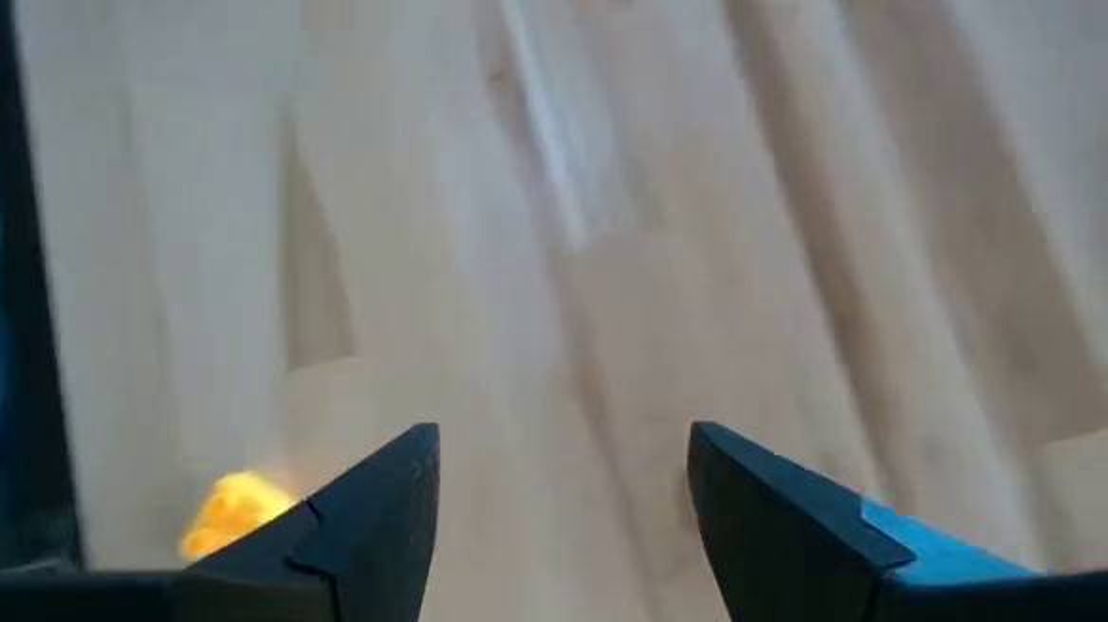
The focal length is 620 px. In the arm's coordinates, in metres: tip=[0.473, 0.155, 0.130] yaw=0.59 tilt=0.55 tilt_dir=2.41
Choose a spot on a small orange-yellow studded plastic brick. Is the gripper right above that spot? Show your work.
Small orange-yellow studded plastic brick: at (236, 511)
Spot straight below the gripper: (592, 449)
Error right in the picture ≈ -0.130 m
Error up in the picture ≈ -0.024 m
Picture right, in the arm's axes = (cos(yaw), sin(yaw)) = (cos(0.59), sin(0.59)) = (0.831, 0.556)
Picture up, in the arm's axes = (-sin(yaw), cos(yaw)) = (-0.556, 0.831)
Move = error right * picture right + error up * picture up = -0.130 * (0.831, 0.556) + (-0.024) * (-0.556, 0.831) = (-0.095, -0.092) m
Goal = tip + move = (0.473, 0.155) + (-0.095, -0.092) = (0.378, 0.063) m
Length of the move = sqrt((-0.095)^2 + (-0.092)^2) = 0.132 m
Lined up (within 0.02 m)? 0.132 >= 0.02, so no
